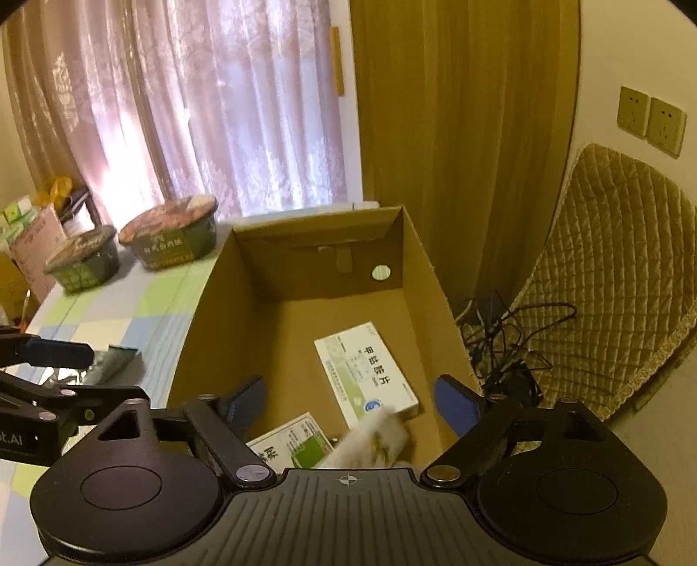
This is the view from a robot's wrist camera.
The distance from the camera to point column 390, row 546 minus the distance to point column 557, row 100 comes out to -0.45 meters.
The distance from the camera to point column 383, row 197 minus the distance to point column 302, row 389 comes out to 0.30 meters.
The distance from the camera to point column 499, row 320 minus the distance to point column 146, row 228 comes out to 0.21 meters.
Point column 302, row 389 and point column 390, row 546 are 0.32 meters apart.
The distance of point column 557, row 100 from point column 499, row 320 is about 0.53 meters.
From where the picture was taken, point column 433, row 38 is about 0.42 meters away.
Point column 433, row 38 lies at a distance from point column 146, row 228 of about 0.62 meters.
